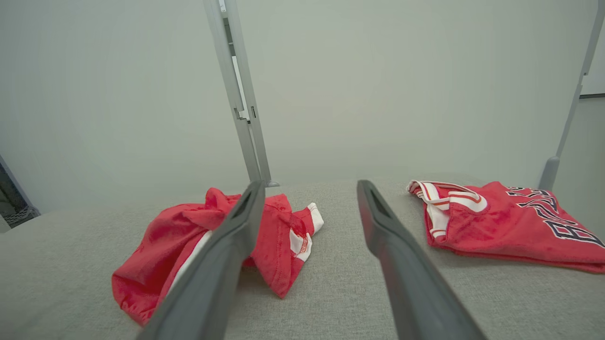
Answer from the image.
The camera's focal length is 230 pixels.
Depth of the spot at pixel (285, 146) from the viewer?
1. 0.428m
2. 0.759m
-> 2
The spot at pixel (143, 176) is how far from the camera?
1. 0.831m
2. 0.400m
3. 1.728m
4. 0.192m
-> 1
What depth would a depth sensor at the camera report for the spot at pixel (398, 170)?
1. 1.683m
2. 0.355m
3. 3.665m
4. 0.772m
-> 4
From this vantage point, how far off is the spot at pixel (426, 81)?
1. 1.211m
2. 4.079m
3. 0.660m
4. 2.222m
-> 3
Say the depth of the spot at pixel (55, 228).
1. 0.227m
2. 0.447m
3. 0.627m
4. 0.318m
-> 2
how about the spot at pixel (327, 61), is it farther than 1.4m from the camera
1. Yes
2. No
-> 2
